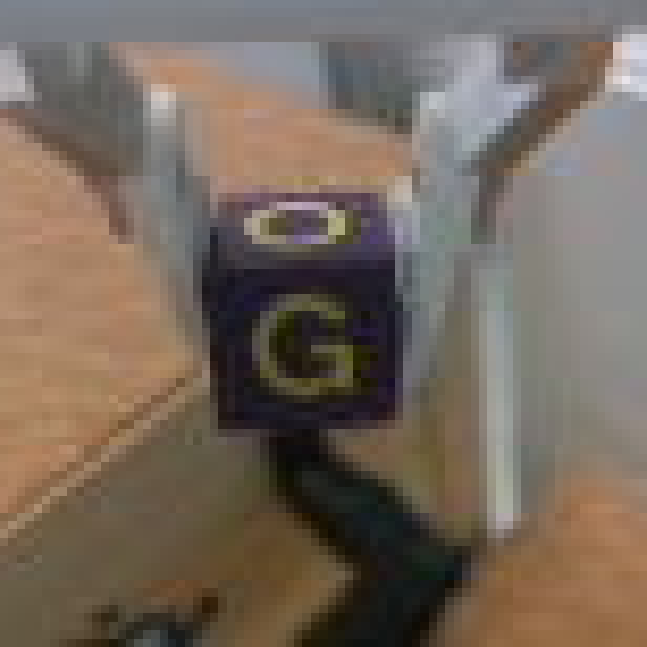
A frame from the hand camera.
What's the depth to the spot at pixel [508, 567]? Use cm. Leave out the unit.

44.5

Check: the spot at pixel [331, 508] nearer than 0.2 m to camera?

No

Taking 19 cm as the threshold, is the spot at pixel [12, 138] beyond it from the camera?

Yes

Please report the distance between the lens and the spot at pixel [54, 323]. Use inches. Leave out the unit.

12.3

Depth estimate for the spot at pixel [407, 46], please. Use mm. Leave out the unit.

848

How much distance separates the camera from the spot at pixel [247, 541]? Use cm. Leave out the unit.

33.8

